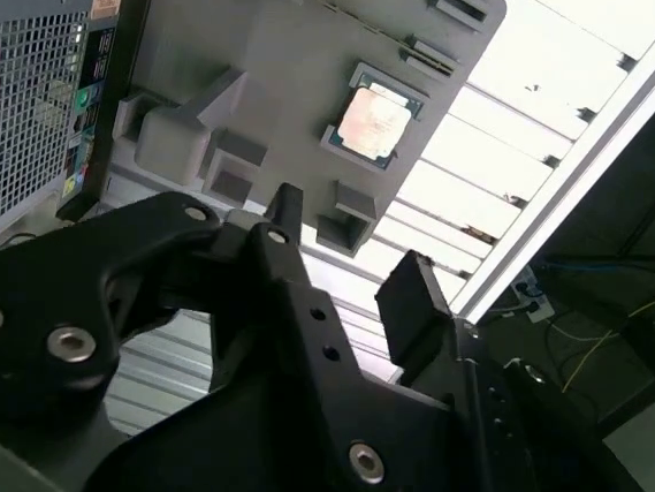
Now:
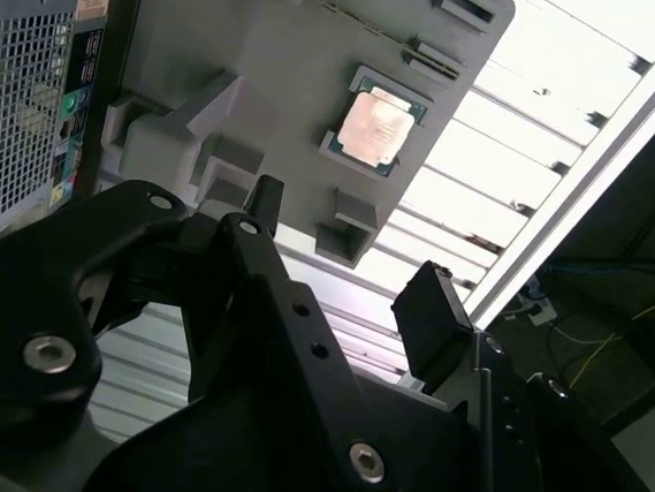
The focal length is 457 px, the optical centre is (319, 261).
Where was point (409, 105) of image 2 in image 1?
[406, 100]
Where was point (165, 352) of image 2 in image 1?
[170, 341]
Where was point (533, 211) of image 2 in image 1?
[526, 203]
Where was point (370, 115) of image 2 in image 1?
[369, 110]
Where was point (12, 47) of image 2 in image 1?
[34, 44]
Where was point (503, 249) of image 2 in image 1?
[497, 240]
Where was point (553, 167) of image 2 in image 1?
[544, 161]
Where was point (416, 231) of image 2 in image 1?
[413, 222]
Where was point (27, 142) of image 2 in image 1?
[44, 134]
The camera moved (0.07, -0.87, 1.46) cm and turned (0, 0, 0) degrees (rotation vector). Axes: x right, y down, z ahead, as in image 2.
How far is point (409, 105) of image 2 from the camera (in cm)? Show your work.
Same point in image 1: (406, 100)
Lens distortion: small
With the camera's turn undone = (406, 100) rotated by (0, 0, 0) degrees = (406, 100)
Shift in y = 100 - 105 = -5 px, too small to triangulate
Depth ≈ 30.2 cm
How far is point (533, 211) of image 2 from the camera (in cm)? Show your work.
Same point in image 1: (526, 203)
Lens distortion: small
With the camera's turn undone = (526, 203) rotated by (0, 0, 0) degrees = (526, 203)
Shift in y = 203 - 211 = -8 px, too small to triangulate
Depth ≈ 36.1 cm
